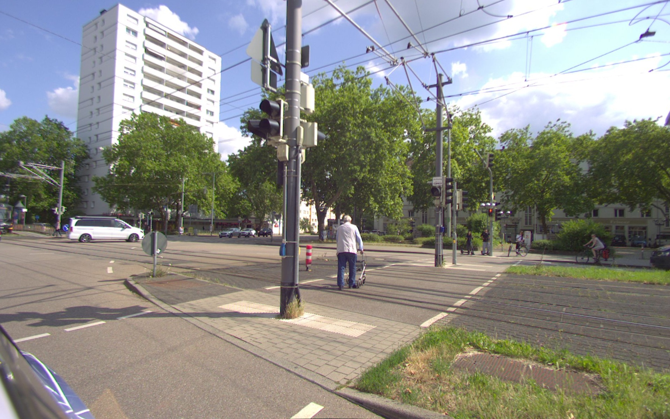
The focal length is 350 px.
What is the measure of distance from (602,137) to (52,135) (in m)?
99.9

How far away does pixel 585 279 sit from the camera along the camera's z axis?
10.7 metres

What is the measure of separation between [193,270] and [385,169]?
26.0 m

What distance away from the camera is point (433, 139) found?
6065 centimetres

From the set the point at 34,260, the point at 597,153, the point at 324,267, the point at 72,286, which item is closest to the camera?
the point at 72,286

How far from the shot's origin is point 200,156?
68.0m

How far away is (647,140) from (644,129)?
168 cm

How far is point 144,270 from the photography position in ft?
37.2

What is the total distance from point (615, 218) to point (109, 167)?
91078 mm

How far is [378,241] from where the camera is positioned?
3847cm

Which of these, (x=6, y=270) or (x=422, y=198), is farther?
(x=422, y=198)

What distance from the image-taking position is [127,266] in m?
12.5

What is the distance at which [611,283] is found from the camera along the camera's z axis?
9872 mm

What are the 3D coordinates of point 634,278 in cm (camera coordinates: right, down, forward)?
(904, 201, 1034)

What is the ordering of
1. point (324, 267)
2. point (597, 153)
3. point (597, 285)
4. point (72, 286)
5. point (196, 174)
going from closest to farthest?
point (72, 286), point (597, 285), point (324, 267), point (597, 153), point (196, 174)

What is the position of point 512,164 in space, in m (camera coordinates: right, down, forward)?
(27.64, -6.34, 52.60)

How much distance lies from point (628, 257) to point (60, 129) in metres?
91.0

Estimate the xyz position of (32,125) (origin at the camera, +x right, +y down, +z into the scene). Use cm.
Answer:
(-5741, -1558, 6715)

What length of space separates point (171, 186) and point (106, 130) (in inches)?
1024

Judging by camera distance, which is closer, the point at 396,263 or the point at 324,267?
the point at 324,267

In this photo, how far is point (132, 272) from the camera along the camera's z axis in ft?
35.5

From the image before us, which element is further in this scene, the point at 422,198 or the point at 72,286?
the point at 422,198

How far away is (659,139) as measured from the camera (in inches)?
1656
